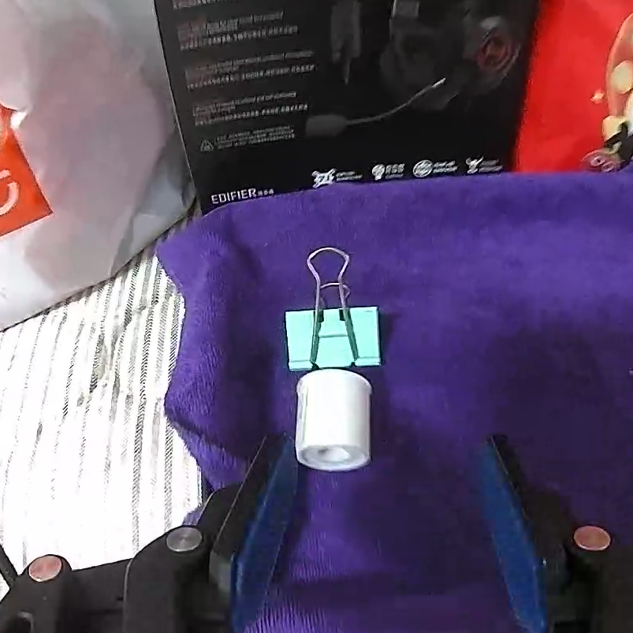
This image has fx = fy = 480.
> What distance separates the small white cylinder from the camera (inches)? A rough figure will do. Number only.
7
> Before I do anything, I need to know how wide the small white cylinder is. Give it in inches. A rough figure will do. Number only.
1
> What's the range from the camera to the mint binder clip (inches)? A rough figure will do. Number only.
8
